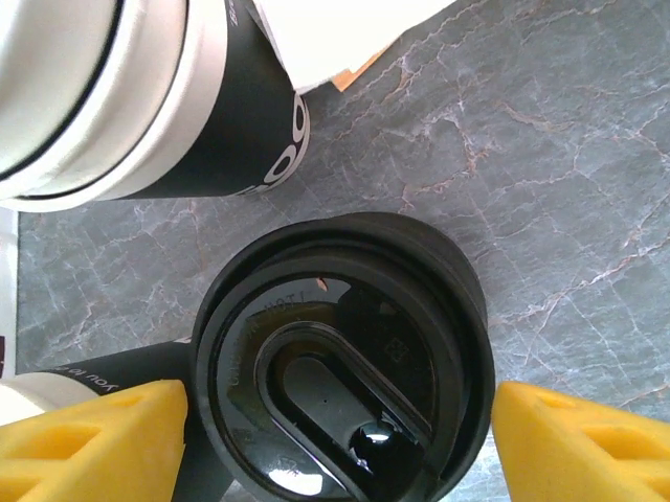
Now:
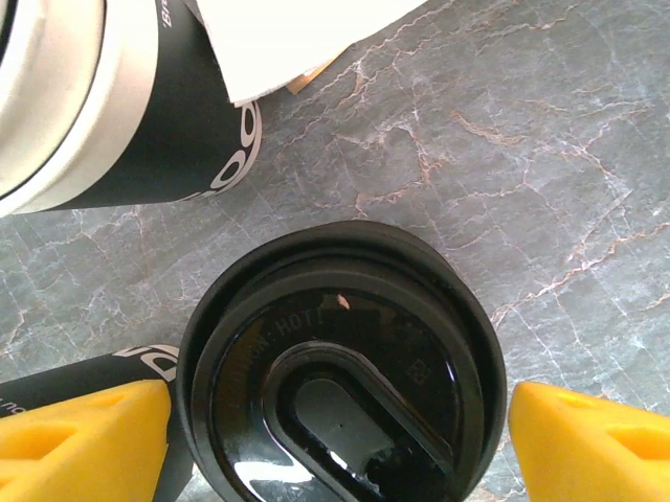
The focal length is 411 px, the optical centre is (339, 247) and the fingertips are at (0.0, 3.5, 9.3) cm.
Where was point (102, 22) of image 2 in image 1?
[184, 18]
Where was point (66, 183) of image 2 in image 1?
[147, 168]
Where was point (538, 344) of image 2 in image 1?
[593, 333]
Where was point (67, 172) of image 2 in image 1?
[150, 157]
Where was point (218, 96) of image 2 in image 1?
[273, 91]
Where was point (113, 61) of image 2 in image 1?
[193, 53]
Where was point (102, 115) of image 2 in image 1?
[181, 103]
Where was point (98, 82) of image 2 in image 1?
[181, 72]
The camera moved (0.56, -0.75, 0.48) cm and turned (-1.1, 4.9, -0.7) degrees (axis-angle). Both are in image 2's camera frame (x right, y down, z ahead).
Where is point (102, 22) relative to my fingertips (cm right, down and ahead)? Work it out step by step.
In image 1: (184, 18)
Lens distortion: small
Corrected for the turn = (184, 18) rotated by (1.1, -4.9, 0.7) degrees = (143, -3)
Shift in x = 143 - 102 = 41 px
Pixels from centre = 143 - 339 = -196 px
Depth = (focal length * move right - pixels from centre * move ahead) / shift = (411 * 0.56 - (-196) * 0.48) / 41 = (230.16 - (-94.08)) / 41 = 324.24 / 41 = 7.9 cm
Right of the camera = (x - centre x) * depth / focal length = (102 - 339) * 7.9 / 411 = -4.6 cm
Down from the camera = (y - centre y) * depth / focal length = (22 - 247) * 7.9 / 411 = -4.3 cm
From the fingertips = (right, down, depth) - fingertips = (-4.6, -4.3, 7.9) - (0.0, 3.5, 9.3) = (-4.6, -7.8, -1.4) cm
Between the fingers? no
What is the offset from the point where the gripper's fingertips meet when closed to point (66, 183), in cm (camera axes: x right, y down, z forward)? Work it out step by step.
In image 1: (147, 168)
Lens distortion: small
Corrected for the turn = (147, 168) rotated by (1.1, -4.9, 0.7) degrees = (102, 153)
Shift in x = 102 - 66 = 36 px
Pixels from centre = 102 - 339 = -237 px
Depth = (focal length * move right - pixels from centre * move ahead) / shift = (411 * 0.56 - (-237) * 0.48) / 36 = (230.16 - (-113.76)) / 36 = 343.92 / 36 = 9.6 cm
Right of the camera = (x - centre x) * depth / focal length = (66 - 339) * 9.6 / 411 = -6.4 cm
Down from the camera = (y - centre y) * depth / focal length = (183 - 247) * 9.6 / 411 = -1.5 cm
From the fingertips = (right, down, depth) - fingertips = (-6.4, -1.5, 9.6) - (0.0, 3.5, 9.3) = (-6.4, -5.0, 0.3) cm
Between the fingers? no
